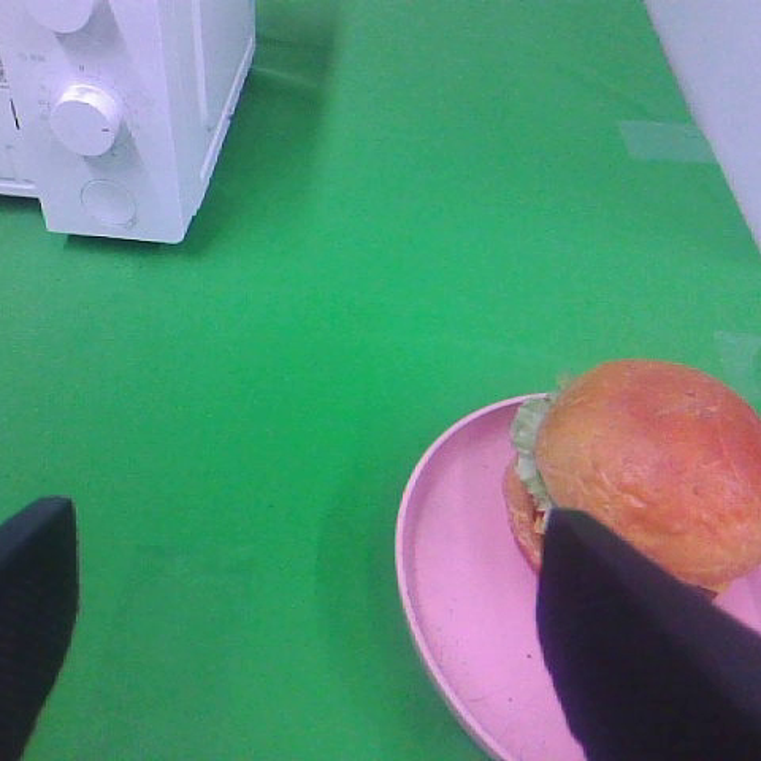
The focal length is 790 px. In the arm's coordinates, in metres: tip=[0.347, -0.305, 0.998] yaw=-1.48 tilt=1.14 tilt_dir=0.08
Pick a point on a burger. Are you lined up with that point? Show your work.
Burger: pixel (650, 468)
Spot straight below the gripper: below the image
Gap right in the image ~ 0.134 m
Gap up in the image ~ 0.118 m
Image right, in the arm's axes = (cos(yaw), sin(yaw)) = (cos(-1.48), sin(-1.48)) = (0.091, -0.996)
Image up, in the arm's axes = (-sin(yaw), cos(yaw)) = (0.996, 0.091)
Move = gap right * image right + gap up * image up = 0.134 * (0.091, -0.996) + 0.118 * (0.996, 0.091) = (0.130, -0.123) m
New position = tip + move = (0.347, -0.305) + (0.130, -0.123) = (0.477, -0.428) m
Distance to move = sqrt(0.130**2 + (-0.123)**2) = 0.179 m
Lined up (within 0.02 m)? 0.179 >= 0.02, so no
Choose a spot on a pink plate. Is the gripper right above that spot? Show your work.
Pink plate: pixel (460, 555)
Spot straight below the gripper: below the image
Gap right in the image ~ 0.080 m
Gap up in the image ~ 0.133 m
Image right, in the arm's axes = (cos(yaw), sin(yaw)) = (cos(-1.48), sin(-1.48)) = (0.091, -0.996)
Image up, in the arm's axes = (-sin(yaw), cos(yaw)) = (0.996, 0.091)
Move = gap right * image right + gap up * image up = 0.080 * (0.091, -0.996) + 0.133 * (0.996, 0.091) = (0.140, -0.068) m
New position = tip + move = (0.347, -0.305) + (0.140, -0.068) = (0.487, -0.373) m
Distance to move = sqrt(0.140**2 + (-0.068)**2) = 0.156 m
Lined up (within 0.02 m)? 0.156 >= 0.02, so no
